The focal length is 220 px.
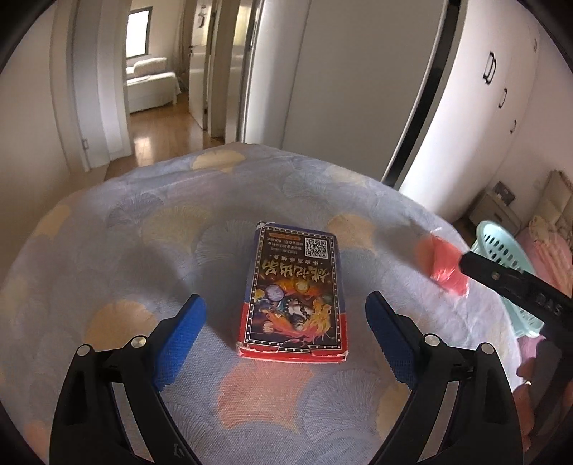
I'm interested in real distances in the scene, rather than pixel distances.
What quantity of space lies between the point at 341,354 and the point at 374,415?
5.3 centimetres

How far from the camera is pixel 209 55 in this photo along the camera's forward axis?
53.92 inches

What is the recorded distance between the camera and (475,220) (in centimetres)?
146.9

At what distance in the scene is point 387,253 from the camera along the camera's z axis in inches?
6.93

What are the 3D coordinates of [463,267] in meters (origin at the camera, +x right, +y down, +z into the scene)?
(0.138, 0.024, 0.130)

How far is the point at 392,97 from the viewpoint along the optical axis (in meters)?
0.413

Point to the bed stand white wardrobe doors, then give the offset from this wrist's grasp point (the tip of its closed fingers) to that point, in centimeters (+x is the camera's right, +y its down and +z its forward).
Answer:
(358, 89), offset (20.2, -44.8, 36.5)

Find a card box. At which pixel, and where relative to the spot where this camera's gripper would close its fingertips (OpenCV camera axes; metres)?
(295, 297), offset (0.005, -0.002, -0.014)

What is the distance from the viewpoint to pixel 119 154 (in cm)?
147.6

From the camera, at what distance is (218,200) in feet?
0.579

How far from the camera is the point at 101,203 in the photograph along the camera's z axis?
0.485 ft

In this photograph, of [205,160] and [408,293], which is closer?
[408,293]

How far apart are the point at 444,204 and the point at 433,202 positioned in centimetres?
24.5

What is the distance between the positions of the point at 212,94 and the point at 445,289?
2085 mm

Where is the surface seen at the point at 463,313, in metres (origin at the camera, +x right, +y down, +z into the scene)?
(0.165, 0.071, 0.146)

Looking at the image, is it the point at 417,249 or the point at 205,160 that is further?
the point at 205,160

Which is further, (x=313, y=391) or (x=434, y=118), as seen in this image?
(x=434, y=118)

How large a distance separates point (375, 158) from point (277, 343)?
0.558m

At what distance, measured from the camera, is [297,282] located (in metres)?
0.122
